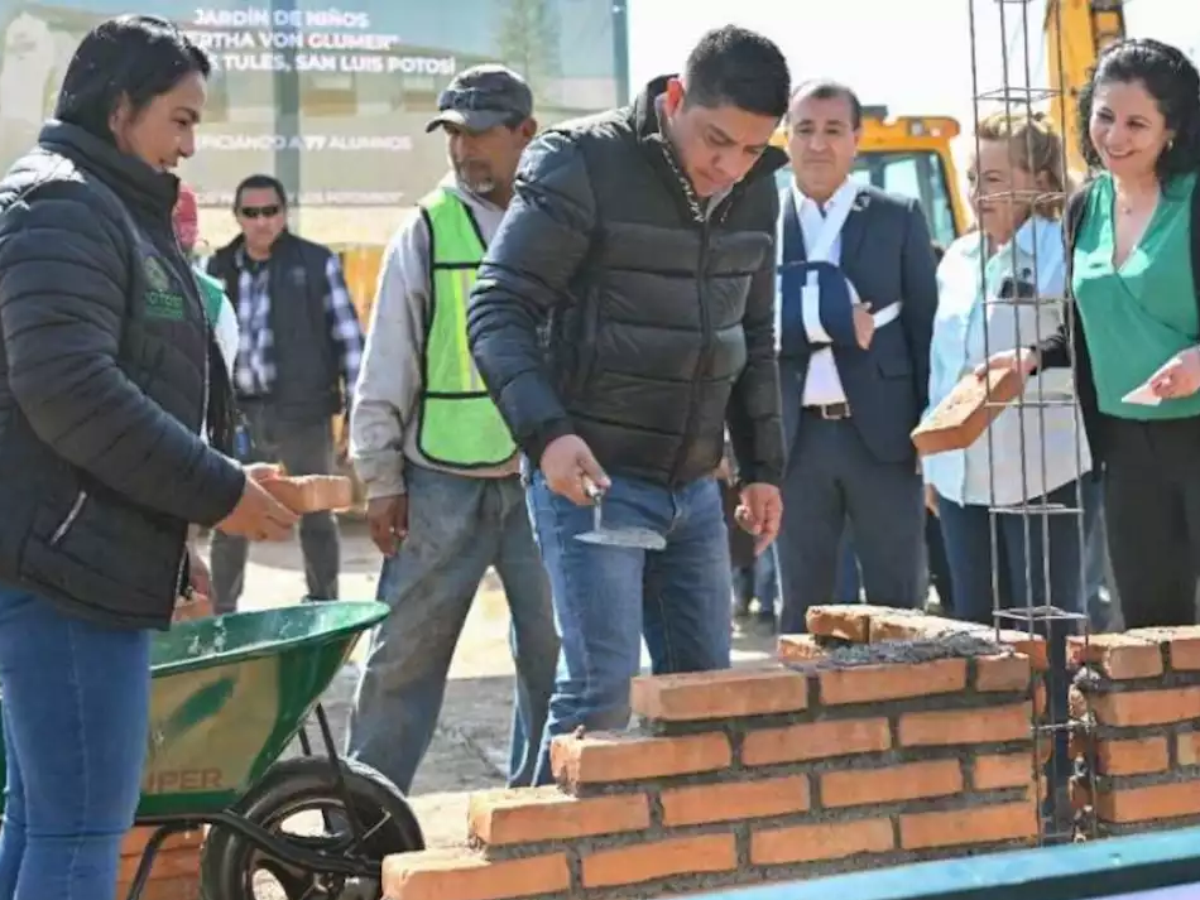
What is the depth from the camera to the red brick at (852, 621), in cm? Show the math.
Opposite edges: (807, 611), (899, 611)
True span across the line of sight ≈ 19.8 cm
Span in the image = 899 - 807 = 92 px
Focal length ≈ 1840 px
Depth = focal length · true span / span in the image = 1840 · 19.8 / 92 = 396.0 cm
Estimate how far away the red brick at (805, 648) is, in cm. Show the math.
Opposite edges: (776, 651), (826, 647)
True span across the line of sight ≈ 11.0 cm
Span in the image = √((826 - 776)² + (651 - 647)²) = 50 px
Depth = focal length · true span / span in the image = 1840 · 11.0 / 50 = 404.8 cm
